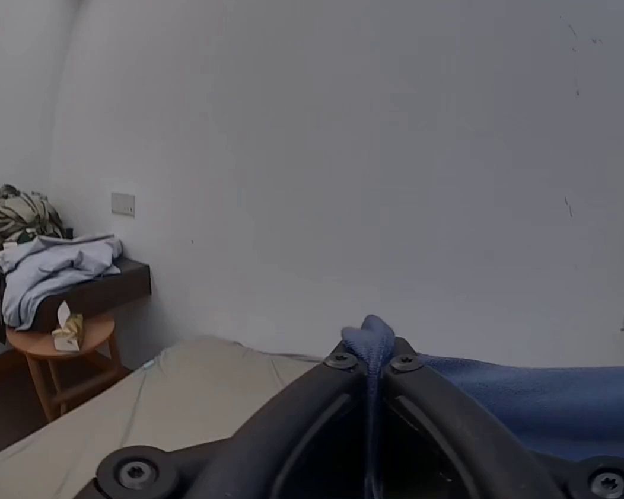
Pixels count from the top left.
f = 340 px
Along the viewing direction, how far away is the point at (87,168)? I'd estimate 151.0 centimeters.
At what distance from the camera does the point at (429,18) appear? Close to 89.2 centimeters.
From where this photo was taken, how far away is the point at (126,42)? Roughly 131.7 centimeters from the viewpoint.
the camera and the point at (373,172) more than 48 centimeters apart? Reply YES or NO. YES
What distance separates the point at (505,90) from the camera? Close to 86.2 centimeters.
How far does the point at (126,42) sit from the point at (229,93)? Close to 75.9 centimeters.
